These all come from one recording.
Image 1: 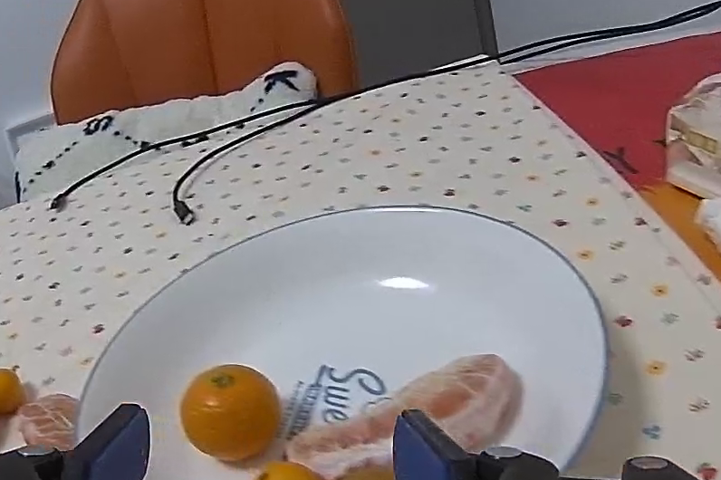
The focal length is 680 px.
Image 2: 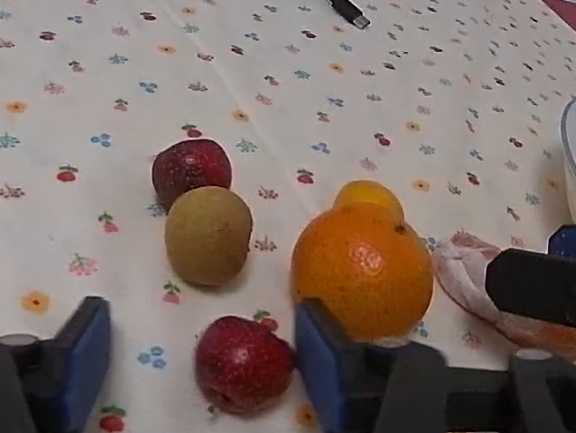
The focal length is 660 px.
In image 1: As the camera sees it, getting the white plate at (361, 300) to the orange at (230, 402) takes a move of 5.8 cm to the left, 3.4 cm down and 6.8 cm back.
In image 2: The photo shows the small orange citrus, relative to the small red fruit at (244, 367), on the right.
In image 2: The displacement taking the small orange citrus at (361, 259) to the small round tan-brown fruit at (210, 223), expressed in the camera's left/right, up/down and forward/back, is 4.1 cm to the left, 0.9 cm up and 0.8 cm forward.
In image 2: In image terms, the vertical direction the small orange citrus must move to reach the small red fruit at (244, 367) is down.
